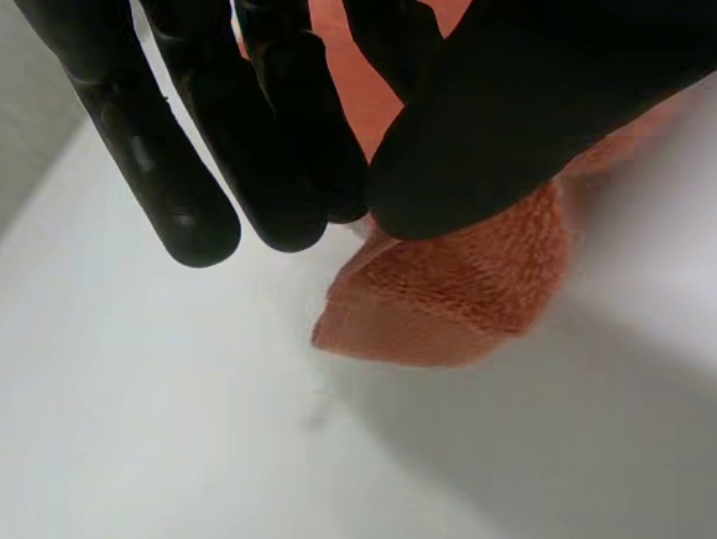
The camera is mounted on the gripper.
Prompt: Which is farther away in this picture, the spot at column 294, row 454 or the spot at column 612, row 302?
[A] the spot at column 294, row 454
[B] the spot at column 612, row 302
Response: [A] the spot at column 294, row 454

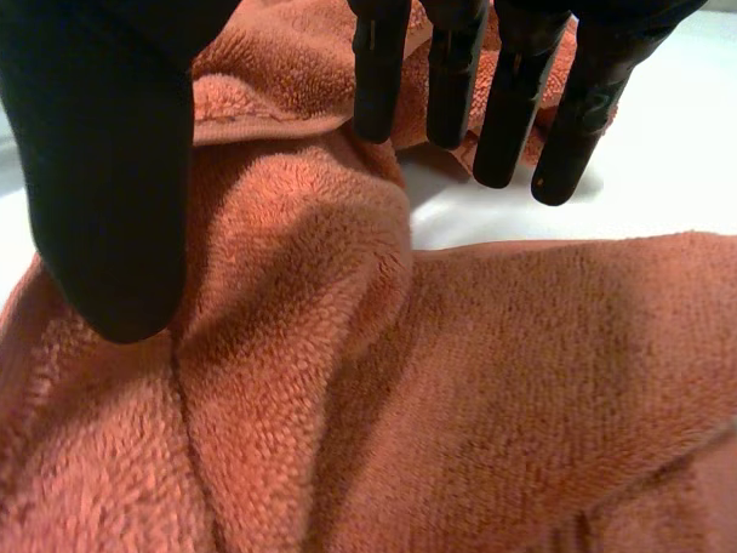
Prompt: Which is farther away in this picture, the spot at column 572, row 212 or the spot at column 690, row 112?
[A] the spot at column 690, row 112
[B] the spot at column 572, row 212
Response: [A] the spot at column 690, row 112

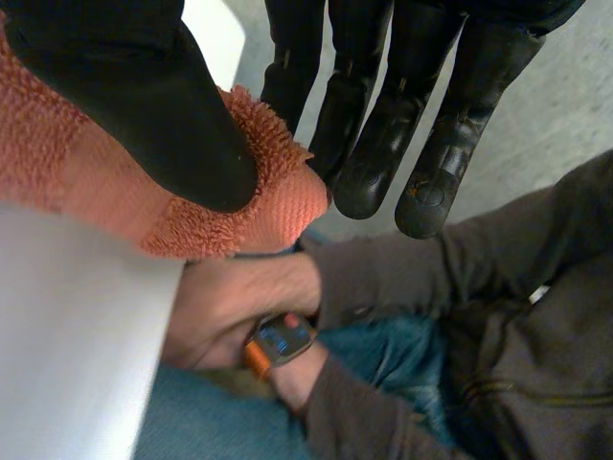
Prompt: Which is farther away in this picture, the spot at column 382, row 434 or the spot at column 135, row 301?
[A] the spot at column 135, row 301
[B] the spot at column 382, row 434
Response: [B] the spot at column 382, row 434

